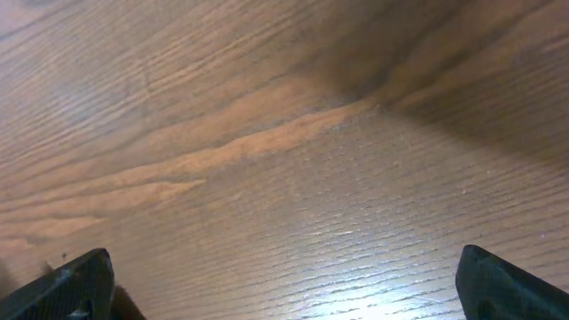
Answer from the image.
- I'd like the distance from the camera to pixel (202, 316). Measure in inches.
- 9.9 inches
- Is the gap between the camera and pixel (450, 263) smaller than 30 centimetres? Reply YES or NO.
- YES
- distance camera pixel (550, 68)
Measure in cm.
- 17.6 centimetres
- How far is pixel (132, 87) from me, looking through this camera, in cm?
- 28.2 centimetres
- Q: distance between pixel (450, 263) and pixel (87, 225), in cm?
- 27.8 centimetres
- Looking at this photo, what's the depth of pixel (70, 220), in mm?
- 304 millimetres
